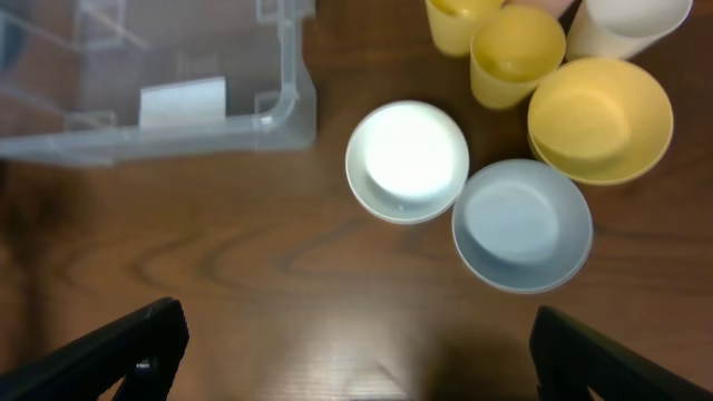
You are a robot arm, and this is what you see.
In the camera image, if the gripper moves a little to the right, is it moving away from or toward the smaller yellow cup at (x=518, y=43)?
A) away from
B) toward
Answer: B
To centre the yellow bowl at (x=599, y=117), which direction would be productive to pan, left or right?
A) right
B) left
Answer: A
Which side of the image, left or right, is farther from the smaller yellow cup at (x=518, y=43)?
A) left
B) right
Answer: A
